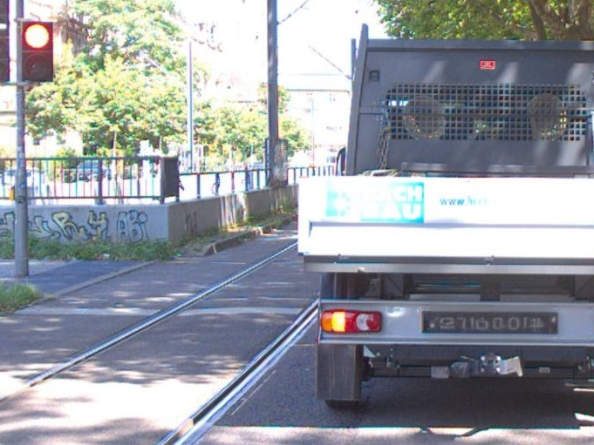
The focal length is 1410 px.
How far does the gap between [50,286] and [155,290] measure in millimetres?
1261

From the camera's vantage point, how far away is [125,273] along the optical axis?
18996mm

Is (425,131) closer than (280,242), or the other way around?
(425,131)

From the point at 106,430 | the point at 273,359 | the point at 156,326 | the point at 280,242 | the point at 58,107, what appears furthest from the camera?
the point at 58,107

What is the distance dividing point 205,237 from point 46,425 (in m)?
17.1

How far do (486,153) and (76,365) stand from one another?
11.5 feet

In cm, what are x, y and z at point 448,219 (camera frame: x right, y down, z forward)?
(80, -1, 744)

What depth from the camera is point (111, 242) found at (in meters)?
22.7

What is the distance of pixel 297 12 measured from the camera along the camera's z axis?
36.9 metres

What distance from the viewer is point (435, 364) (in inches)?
342

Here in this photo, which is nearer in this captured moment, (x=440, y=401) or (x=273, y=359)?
(x=440, y=401)

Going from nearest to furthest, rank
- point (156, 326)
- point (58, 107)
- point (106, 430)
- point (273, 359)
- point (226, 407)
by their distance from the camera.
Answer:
point (106, 430) < point (226, 407) < point (273, 359) < point (156, 326) < point (58, 107)

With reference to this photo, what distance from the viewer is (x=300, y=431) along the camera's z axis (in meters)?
8.03

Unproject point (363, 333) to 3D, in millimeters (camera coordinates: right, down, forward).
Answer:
(375, 598, 8000)

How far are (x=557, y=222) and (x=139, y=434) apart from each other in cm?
256

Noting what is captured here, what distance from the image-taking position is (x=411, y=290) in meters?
9.27

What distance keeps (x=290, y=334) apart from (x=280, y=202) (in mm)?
24157

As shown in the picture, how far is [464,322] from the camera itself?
25.9 feet

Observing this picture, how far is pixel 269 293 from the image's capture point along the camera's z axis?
16.0 m

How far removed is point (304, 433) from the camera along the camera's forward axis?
801 cm

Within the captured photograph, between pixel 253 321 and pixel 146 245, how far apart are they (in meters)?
9.28

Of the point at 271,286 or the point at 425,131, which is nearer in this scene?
the point at 425,131

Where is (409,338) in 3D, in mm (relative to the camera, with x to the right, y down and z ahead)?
(635, 627, 7971)
